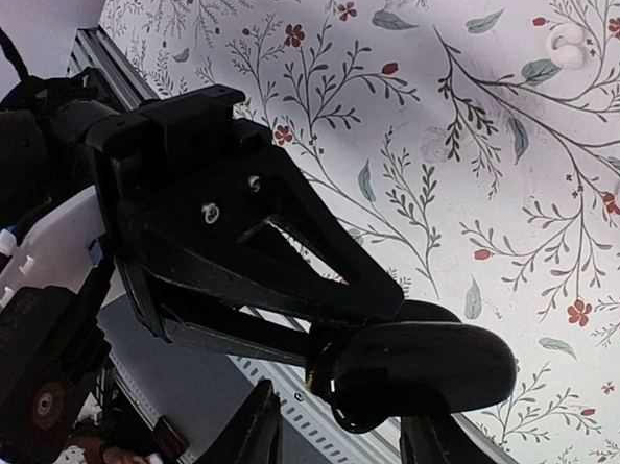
Seen from the wrist camera, the white earbud at column 565, row 39 sits off the gripper axis vertically, at four inches up.
The white earbud at column 565, row 39 lies ahead of the gripper tips, along the gripper axis, by five inches.
The horizontal offset in the image from the tool tip to the white earbud at column 565, row 39 is five inches to the right.
